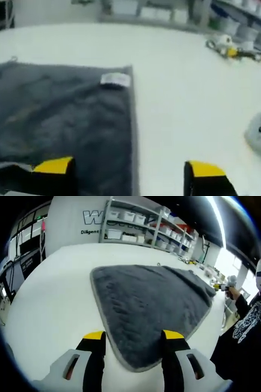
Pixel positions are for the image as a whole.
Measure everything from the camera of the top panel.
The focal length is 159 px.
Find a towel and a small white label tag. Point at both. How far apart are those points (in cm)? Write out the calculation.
Towel: pixel (25, 119), depth: about 19.0 cm
Small white label tag: pixel (115, 79), depth: about 28.2 cm
Gap across the image: about 13.8 cm
Depth gap = 28.2 - 19.0 = 9.2 cm
Distance = sqrt(gap across the image^2 + depth gap^2) = sqrt(13.8^2 + 9.2^2) = 16.6 cm
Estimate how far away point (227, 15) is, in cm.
244.7
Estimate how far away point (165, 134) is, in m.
0.194
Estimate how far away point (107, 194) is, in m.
0.120
